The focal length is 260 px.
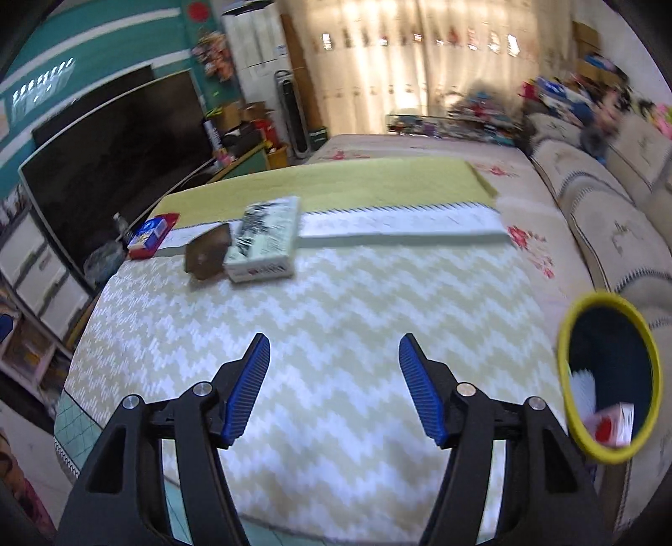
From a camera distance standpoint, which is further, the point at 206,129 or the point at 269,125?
the point at 269,125

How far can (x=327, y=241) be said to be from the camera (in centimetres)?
29.3

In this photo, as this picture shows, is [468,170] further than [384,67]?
No

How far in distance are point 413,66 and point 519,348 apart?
107.19 inches

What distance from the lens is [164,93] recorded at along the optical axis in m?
1.167

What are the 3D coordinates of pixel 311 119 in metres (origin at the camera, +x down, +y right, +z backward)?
(-1.601, -0.222, -2.308)

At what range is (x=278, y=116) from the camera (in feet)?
6.695

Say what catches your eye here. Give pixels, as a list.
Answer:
- bin (610, 379)

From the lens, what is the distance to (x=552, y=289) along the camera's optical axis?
0.716 m

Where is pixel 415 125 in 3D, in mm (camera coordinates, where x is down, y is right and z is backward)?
(-1368, 753, -2005)

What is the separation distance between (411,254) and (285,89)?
7.417 feet

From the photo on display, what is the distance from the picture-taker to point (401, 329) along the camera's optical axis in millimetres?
203

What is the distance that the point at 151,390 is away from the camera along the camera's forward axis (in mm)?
192

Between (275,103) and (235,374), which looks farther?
(275,103)

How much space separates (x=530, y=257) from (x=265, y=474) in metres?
1.140

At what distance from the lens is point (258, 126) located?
1.912 metres

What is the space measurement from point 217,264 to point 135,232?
1441mm

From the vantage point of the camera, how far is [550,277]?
75.3 centimetres
